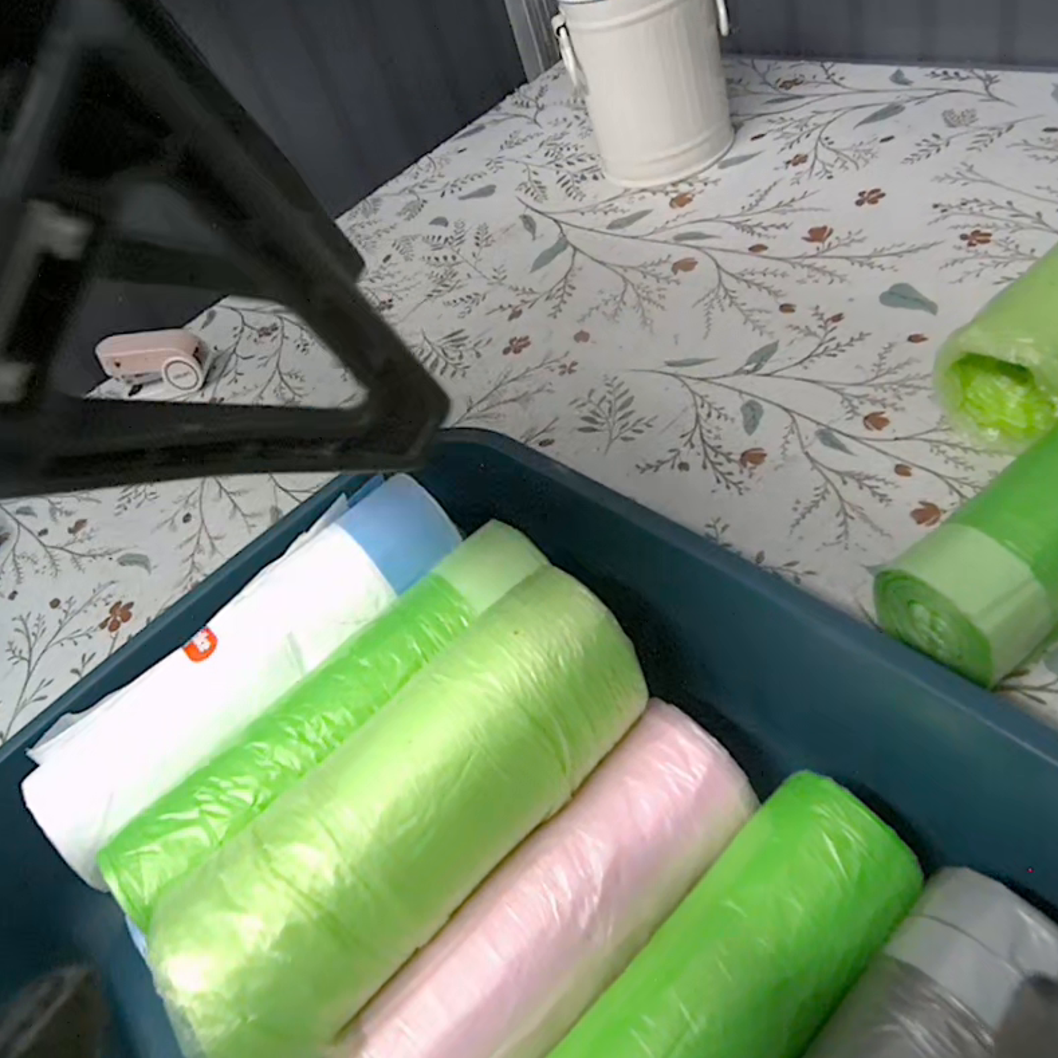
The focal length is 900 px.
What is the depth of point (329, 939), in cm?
20.2
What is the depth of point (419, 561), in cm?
29.1
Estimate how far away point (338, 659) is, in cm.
26.9
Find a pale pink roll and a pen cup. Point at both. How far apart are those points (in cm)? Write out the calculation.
Pale pink roll: pixel (555, 923), depth ≈ 22.5 cm
Pen cup: pixel (644, 35), depth ≈ 52.7 cm
Difference in the image plane ≈ 36.0 cm
Depth difference = 52.7 − 22.5 = 30.2 cm
Total distance = √(difference in the image plane² + depth difference²) = √(36.0² + 30.2²) = 47.0 cm
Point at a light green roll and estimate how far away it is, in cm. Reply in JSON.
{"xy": [322, 895], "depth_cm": 20.5}
